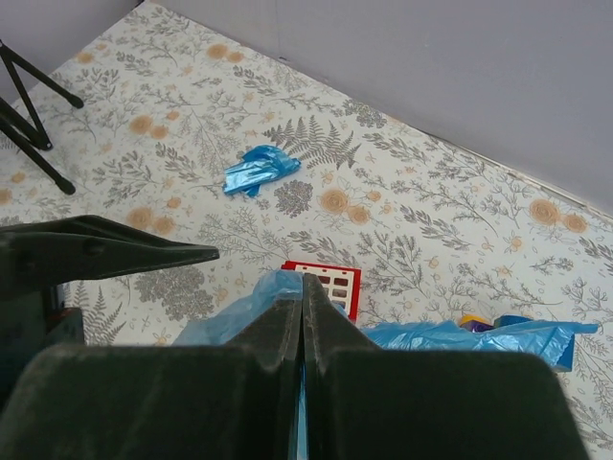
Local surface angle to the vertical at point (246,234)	90°
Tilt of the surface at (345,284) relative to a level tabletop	1°
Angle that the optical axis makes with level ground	64°
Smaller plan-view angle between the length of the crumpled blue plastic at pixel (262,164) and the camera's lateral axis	26°
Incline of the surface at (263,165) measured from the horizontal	33°
